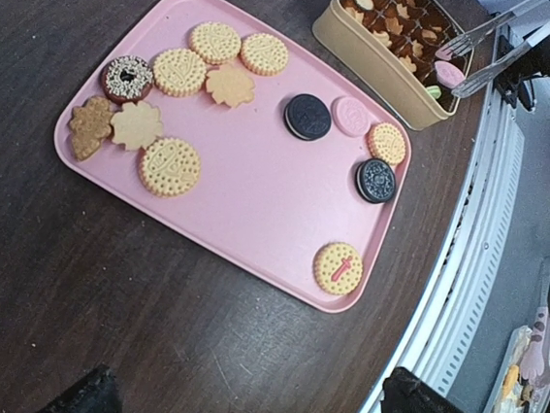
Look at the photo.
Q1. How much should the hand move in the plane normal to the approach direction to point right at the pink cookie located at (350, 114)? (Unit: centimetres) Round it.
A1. 10 centimetres right, then 6 centimetres up

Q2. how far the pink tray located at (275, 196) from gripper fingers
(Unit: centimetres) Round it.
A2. 21 centimetres

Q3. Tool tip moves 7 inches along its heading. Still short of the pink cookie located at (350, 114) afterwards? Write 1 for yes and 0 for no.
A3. 1

